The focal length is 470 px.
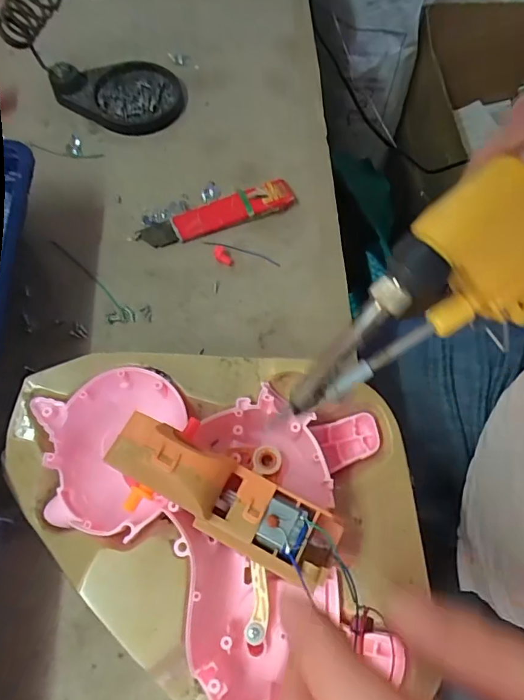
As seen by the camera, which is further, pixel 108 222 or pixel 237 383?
pixel 108 222

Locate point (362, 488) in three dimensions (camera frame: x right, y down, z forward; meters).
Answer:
(0.047, 0.065, 0.221)

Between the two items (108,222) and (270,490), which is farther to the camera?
(108,222)

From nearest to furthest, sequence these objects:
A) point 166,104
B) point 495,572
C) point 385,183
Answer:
point 495,572
point 166,104
point 385,183

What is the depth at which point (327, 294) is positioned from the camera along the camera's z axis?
291mm

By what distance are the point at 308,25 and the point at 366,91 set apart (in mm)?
378

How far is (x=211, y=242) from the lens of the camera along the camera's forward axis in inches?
12.20

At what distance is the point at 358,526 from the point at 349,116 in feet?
2.416

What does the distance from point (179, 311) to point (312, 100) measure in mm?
205

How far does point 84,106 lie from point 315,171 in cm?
17.5

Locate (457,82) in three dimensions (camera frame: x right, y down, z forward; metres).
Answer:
(0.342, -0.467, 0.812)

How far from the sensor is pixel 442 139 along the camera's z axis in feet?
2.425

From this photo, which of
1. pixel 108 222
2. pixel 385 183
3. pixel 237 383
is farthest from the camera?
pixel 385 183

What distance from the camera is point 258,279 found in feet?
0.985

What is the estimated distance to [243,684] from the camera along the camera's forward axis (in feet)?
0.628

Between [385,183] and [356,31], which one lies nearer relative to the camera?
[356,31]

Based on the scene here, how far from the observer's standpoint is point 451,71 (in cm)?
78.7

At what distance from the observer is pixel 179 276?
299 millimetres

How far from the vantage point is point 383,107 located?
0.744 m

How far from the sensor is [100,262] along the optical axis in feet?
0.994

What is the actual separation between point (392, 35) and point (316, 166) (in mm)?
506

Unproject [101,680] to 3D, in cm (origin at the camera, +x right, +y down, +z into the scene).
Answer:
(-7.4, 15.1, 21.8)

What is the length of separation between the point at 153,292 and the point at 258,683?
0.211 metres
